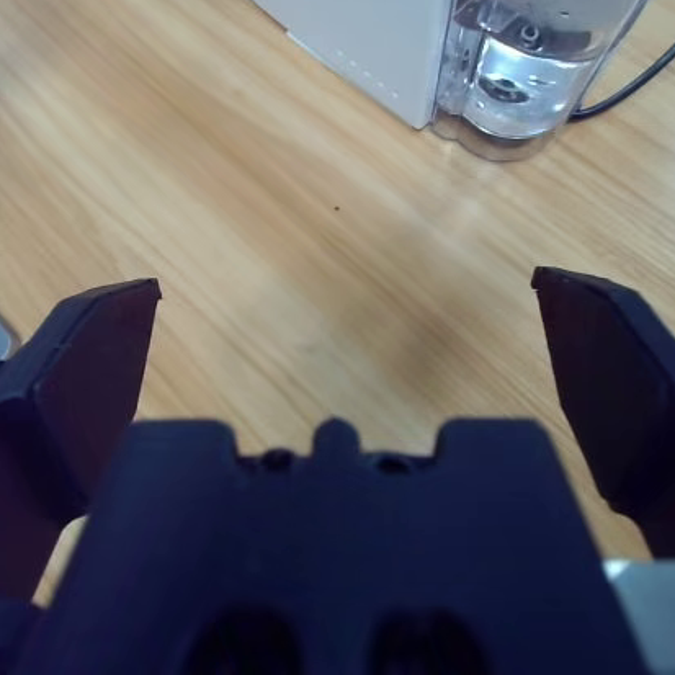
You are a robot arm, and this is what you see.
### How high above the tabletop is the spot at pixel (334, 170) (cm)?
0.0 cm

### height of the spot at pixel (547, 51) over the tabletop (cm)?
8.8 cm

